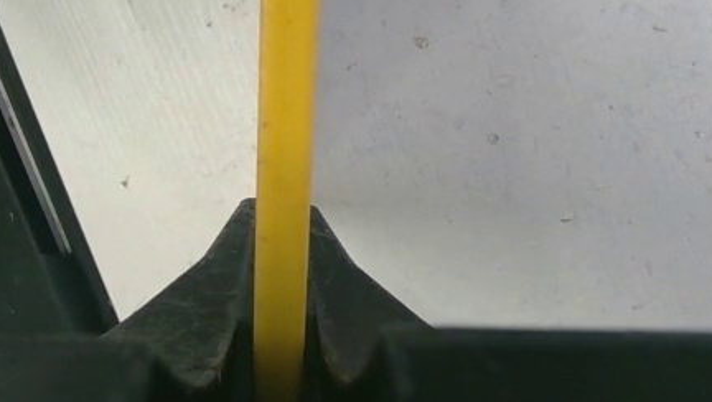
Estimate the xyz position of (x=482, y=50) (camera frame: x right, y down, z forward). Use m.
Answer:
(0.044, -0.053, 0.253)

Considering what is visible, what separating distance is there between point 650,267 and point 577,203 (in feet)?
0.106

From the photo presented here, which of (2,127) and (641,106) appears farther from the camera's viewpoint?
(2,127)

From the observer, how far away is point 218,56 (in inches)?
11.42

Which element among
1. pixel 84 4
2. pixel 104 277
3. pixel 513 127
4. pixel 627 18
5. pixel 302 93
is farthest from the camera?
pixel 104 277

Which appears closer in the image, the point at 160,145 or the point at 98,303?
the point at 160,145

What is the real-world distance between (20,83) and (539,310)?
0.850 ft

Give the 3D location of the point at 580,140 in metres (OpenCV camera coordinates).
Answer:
(0.077, -0.021, 0.252)

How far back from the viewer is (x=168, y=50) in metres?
0.297

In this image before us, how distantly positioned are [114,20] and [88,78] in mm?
32

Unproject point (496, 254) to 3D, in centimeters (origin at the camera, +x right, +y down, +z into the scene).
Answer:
(5.2, 1.9, 27.7)

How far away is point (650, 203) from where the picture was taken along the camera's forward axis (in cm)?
25.2

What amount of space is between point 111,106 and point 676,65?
230 mm

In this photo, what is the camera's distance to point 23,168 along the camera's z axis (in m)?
0.359

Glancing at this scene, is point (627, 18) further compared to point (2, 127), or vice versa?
point (2, 127)

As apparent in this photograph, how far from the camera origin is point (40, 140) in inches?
13.57

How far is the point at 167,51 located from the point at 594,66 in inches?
6.71

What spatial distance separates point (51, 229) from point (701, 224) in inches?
11.77

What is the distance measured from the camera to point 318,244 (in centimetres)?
12.0

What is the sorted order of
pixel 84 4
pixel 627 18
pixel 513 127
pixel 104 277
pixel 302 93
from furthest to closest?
pixel 104 277
pixel 84 4
pixel 513 127
pixel 627 18
pixel 302 93

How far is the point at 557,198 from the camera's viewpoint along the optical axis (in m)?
0.262

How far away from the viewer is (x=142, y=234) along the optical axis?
33.5 centimetres

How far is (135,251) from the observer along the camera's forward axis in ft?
1.113
